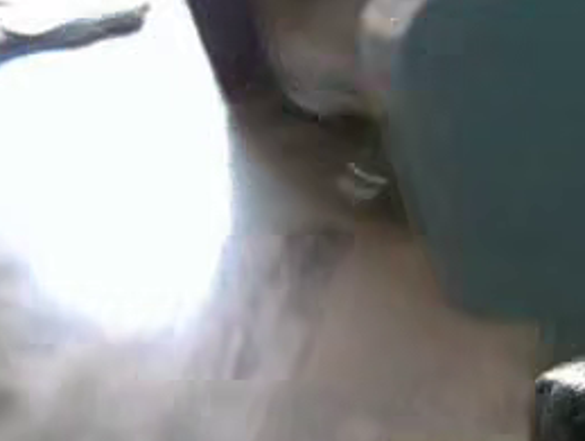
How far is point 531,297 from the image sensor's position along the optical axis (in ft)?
1.664

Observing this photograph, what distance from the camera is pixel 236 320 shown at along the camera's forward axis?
4.316ft

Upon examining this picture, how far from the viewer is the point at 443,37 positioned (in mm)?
467

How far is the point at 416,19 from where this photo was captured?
18.35 inches

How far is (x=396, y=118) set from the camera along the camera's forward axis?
47.8 centimetres

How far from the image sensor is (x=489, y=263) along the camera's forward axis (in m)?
0.500

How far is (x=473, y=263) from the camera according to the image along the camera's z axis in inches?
19.69

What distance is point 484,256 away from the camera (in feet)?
1.638
